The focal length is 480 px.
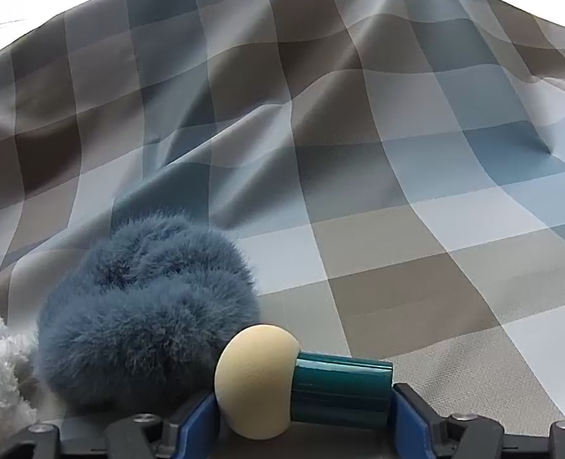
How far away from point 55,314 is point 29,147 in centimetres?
26.0

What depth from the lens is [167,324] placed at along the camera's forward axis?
0.15m

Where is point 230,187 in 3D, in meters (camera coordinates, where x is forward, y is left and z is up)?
(0.311, 0.034, 0.028)

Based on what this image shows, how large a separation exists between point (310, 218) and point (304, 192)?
0.98 inches

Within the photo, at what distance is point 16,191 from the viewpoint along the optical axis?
14.78 inches

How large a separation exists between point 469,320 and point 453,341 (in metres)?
0.01

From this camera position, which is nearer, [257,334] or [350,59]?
[257,334]

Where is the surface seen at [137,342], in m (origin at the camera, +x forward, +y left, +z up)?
(0.148, 0.048, -0.036)

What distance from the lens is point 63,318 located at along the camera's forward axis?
0.535 feet

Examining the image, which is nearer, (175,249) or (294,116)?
(175,249)

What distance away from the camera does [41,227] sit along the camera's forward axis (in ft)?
1.11

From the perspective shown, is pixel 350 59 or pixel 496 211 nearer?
pixel 496 211

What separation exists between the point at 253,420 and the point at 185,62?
1.051 feet

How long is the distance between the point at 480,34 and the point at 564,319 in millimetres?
301

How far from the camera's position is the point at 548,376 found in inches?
5.61

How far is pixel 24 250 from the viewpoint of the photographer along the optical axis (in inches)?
12.84

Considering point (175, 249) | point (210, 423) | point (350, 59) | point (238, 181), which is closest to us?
point (210, 423)

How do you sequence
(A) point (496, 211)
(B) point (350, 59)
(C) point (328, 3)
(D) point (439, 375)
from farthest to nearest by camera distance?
(C) point (328, 3) > (B) point (350, 59) > (A) point (496, 211) > (D) point (439, 375)

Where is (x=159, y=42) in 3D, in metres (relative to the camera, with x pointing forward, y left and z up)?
(0.383, 0.106, 0.163)

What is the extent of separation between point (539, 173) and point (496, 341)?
0.562 feet

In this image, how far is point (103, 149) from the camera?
0.37m

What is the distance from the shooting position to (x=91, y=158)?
0.37m

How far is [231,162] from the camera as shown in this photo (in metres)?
0.32
